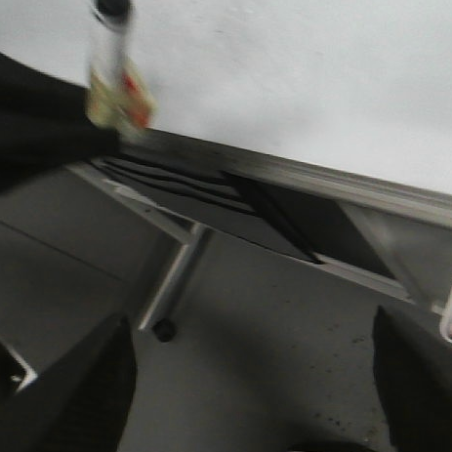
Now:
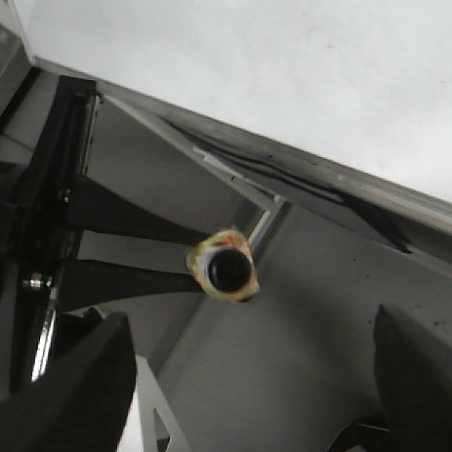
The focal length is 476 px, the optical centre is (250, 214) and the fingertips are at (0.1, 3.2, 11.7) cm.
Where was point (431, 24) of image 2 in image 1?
[305, 2]
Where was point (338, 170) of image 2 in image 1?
[239, 155]
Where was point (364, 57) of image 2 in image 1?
[251, 39]
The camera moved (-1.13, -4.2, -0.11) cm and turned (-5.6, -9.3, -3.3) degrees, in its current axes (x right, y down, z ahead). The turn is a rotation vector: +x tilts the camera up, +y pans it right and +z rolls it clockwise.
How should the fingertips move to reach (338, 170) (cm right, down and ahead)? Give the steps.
In image 1: (239, 155)
Lens distortion: small
Without the rotation = (239, 155) rotated by (5.6, 9.3, 3.3) degrees = (322, 108)
Parallax in y = 108 - 170 = -62 px
Pixels from centre = 108 - 214 = -106 px
Depth = (focal length * move down - pixels from centre * move ahead) / parallax = (476 * (-4.2) - (-106) * (-0.11)) / (-62) = (-1999.2 - 11.66) / (-62) = -2010.86 / (-62) = 32.4 cm
Right of the camera = (x - centre x) * depth / focal length = (338 - 250) * 32.4 / 476 = 6.0 cm
Down from the camera = (y - centre y) * depth / focal length = (170 - 214) * 32.4 / 476 = -3.0 cm
Offset = (right, down, depth) - fingertips = (6.0, -3.0, 32.4) - (0.1, 3.2, 11.7) = (5.9, -6.2, 20.7) cm
Between the fingers? no
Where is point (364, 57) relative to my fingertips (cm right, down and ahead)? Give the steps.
In image 1: (251, 39)
Lens distortion: small
Without the rotation = (251, 39) rotated by (5.6, 9.3, 3.3) degrees = (343, -17)
Parallax in y = -17 - 57 = -74 px
Pixels from centre = -17 - 214 = -231 px
Depth = (focal length * move down - pixels from centre * move ahead) / parallax = (476 * (-4.2) - (-231) * (-0.11)) / (-74) = (-1999.2 - 25.41) / (-74) = -2024.61 / (-74) = 27.4 cm
Right of the camera = (x - centre x) * depth / focal length = (364 - 250) * 27.4 / 476 = 6.6 cm
Down from the camera = (y - centre y) * depth / focal length = (57 - 214) * 27.4 / 476 = -9.0 cm
Offset = (right, down, depth) - fingertips = (6.6, -9.0, 27.4) - (0.1, 3.2, 11.7) = (6.5, -12.2, 15.7) cm
Between the fingers? no
